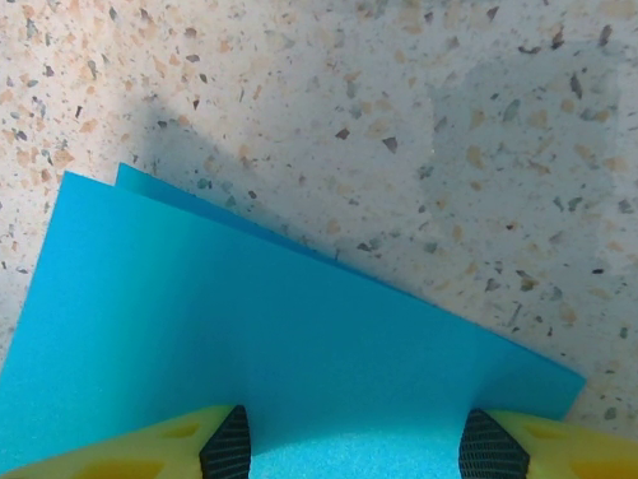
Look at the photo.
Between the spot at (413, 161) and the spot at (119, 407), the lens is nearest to the spot at (413, 161).
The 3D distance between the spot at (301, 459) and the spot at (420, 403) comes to 29 mm.
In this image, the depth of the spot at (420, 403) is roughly 89 mm.
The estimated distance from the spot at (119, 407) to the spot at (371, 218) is 72 mm.
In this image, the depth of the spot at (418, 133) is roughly 81 mm.
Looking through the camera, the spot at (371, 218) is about 87 mm away.
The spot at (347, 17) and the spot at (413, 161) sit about 26 mm from each other.
